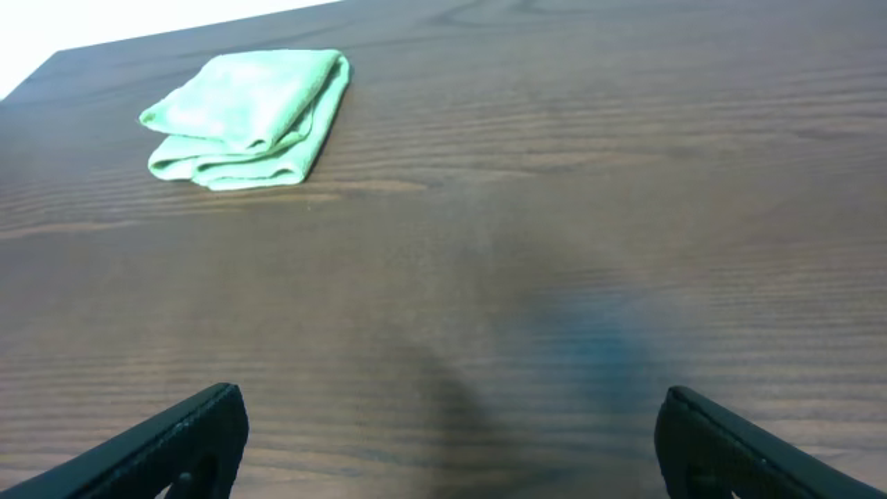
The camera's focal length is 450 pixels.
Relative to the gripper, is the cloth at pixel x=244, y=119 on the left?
Yes
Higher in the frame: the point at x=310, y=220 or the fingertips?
The point at x=310, y=220 is higher in the frame.
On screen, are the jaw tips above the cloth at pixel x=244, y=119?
No.
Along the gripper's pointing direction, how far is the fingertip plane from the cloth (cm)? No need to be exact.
Along the tool axis, the cloth sits beyond the tool tip by 27 cm.
